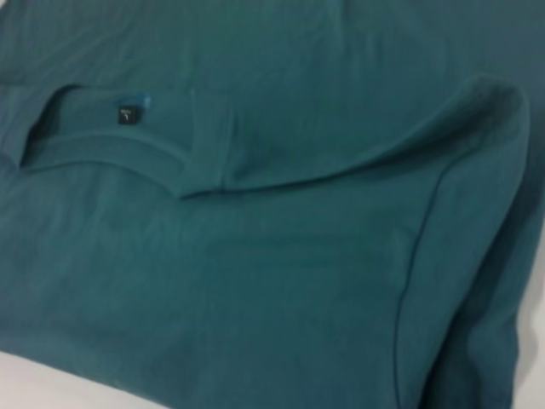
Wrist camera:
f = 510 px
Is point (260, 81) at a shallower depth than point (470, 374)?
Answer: no
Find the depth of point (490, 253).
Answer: 24.6cm
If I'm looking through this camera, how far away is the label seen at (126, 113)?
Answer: 38.8cm
